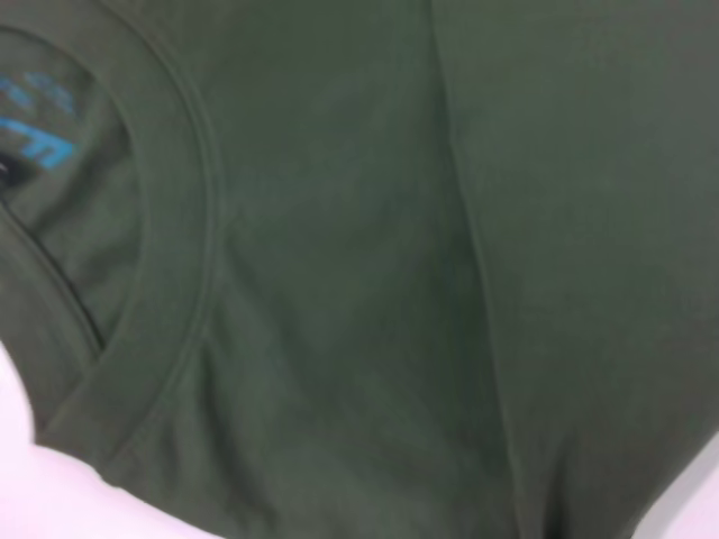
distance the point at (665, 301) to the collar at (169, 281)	0.152 metres
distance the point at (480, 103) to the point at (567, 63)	0.030 metres
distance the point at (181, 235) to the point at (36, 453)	0.081 metres
